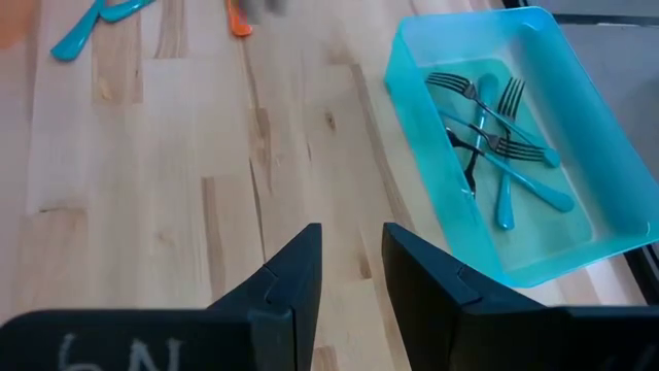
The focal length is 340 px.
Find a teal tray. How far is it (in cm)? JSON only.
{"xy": [505, 42], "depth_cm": 39.1}
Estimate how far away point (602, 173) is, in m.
0.336
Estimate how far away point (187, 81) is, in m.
0.320
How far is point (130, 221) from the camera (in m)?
0.268
